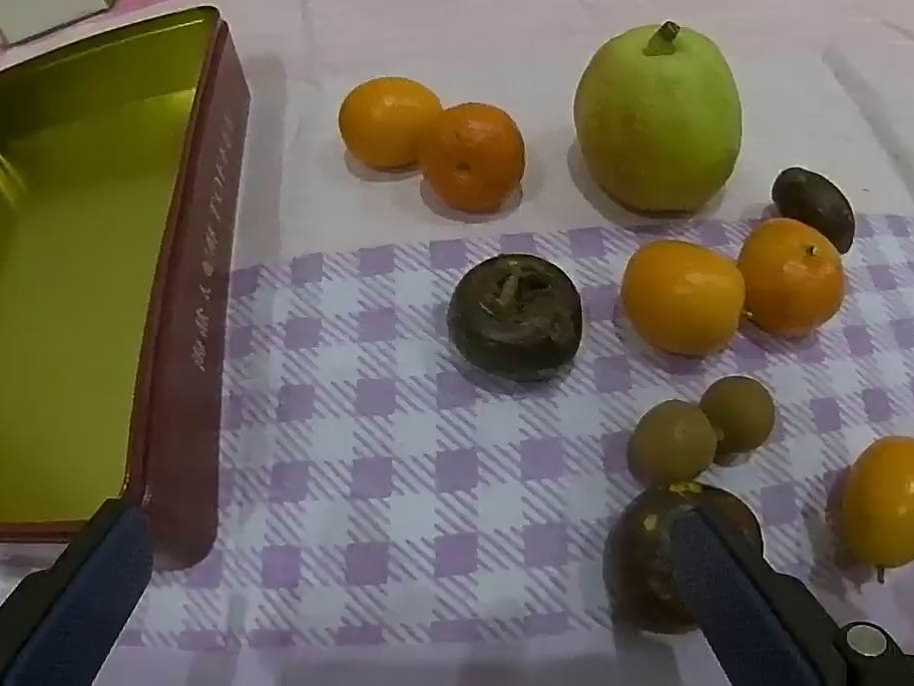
<question>How wide is the dark fruit at (x=516, y=322), so I know how far to open the claw (millimetres)?</question>
<answer>40 mm</answer>
<question>i need the depth for the green pear at (x=655, y=96)
Answer in millimetres.</question>
<answer>176 mm</answer>
